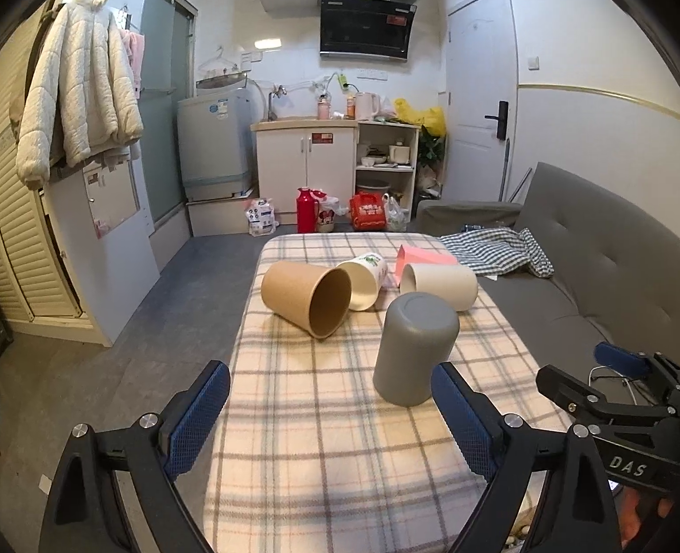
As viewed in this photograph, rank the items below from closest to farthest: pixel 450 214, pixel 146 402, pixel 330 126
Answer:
pixel 146 402
pixel 450 214
pixel 330 126

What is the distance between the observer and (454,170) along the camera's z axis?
6.408 feet

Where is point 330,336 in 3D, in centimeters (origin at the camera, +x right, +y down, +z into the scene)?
(-1.2, 7.7, 34.3)

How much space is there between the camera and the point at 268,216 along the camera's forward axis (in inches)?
73.96

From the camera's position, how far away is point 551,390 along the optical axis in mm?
116

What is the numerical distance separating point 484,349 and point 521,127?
1.46 metres

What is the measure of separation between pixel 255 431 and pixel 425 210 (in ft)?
3.63

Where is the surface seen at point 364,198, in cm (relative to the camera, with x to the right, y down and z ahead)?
(17.7, -56.9, 192.7)

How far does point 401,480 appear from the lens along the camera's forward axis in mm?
184

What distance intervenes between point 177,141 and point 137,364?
5.286 ft

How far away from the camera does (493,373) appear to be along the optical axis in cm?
28.6

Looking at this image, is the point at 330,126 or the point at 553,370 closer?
the point at 553,370

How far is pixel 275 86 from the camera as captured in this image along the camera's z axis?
1.77 meters

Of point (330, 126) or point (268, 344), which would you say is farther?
point (330, 126)

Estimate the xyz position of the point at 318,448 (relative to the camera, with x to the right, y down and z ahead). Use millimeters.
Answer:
(-19, 156, 212)

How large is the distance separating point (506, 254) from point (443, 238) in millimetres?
278

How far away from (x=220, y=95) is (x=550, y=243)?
205.7cm

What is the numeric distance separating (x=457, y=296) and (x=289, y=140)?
1.79m

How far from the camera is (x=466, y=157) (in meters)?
1.74

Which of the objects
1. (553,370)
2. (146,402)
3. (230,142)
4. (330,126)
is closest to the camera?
(553,370)

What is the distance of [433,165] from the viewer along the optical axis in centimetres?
213.9

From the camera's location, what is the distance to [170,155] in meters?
1.52
